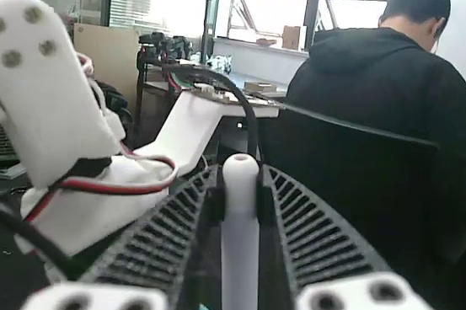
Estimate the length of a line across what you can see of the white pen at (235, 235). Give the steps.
Actual size ≈ 1.3 cm
Edges: (221, 235), (259, 235)
Apparent size = 259 − 221 = 38 px
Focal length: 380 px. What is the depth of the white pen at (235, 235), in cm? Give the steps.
Depth = focal length × actual size ÷ apparent size = 380 × 1.3 ÷ 38 = 13.0 cm
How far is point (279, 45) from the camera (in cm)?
280.2
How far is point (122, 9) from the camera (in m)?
2.859
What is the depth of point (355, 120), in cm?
68.5
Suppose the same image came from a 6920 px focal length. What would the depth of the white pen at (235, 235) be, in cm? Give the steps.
Depth = focal length × actual size ÷ apparent size = 6920 × 1.3 ÷ 38 = 236.7 cm
